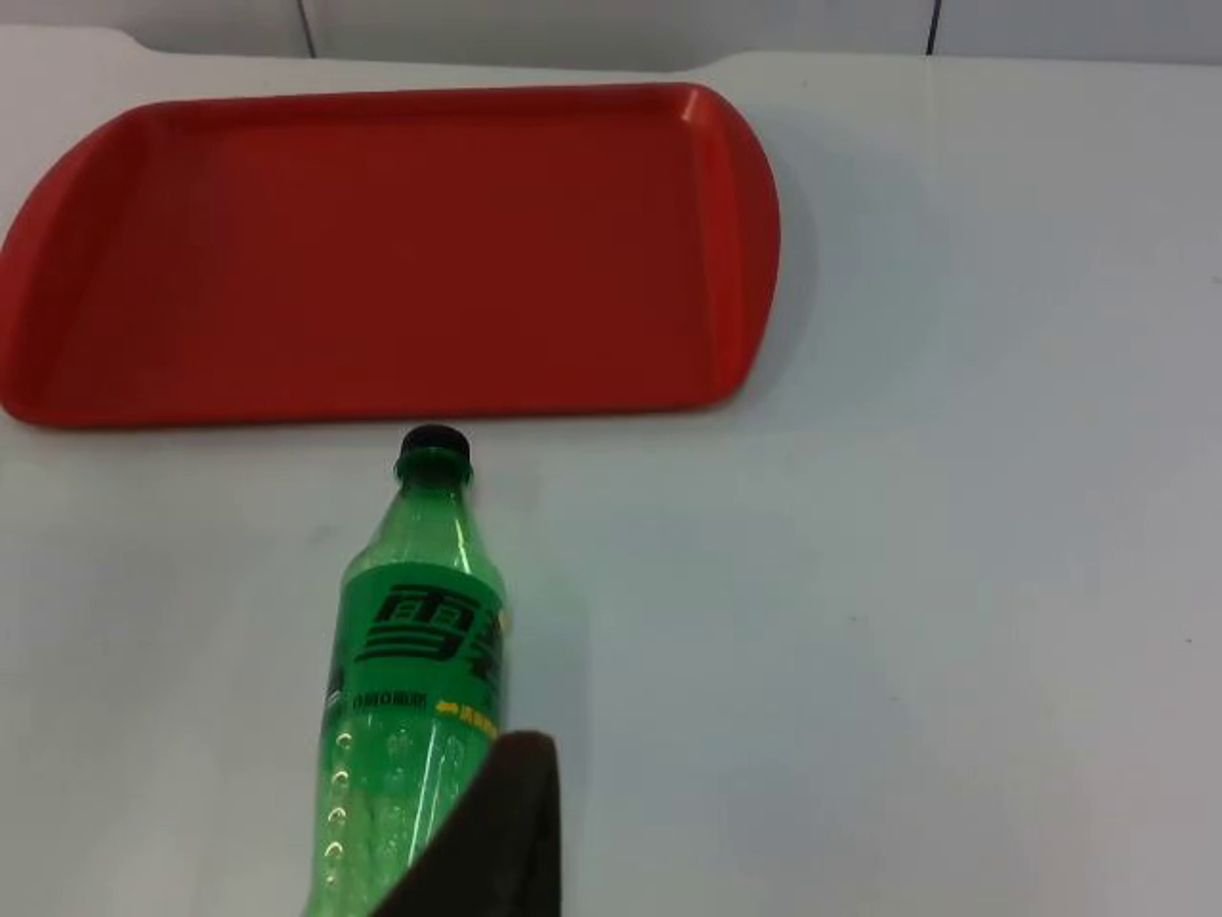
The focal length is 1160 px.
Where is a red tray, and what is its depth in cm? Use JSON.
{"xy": [472, 249], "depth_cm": 61.6}
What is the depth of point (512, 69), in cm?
74.6
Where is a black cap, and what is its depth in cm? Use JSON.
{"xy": [434, 434], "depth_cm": 48.1}
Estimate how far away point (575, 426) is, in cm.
53.2
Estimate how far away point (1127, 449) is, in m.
0.507
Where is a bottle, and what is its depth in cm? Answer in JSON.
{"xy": [413, 686], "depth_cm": 37.8}
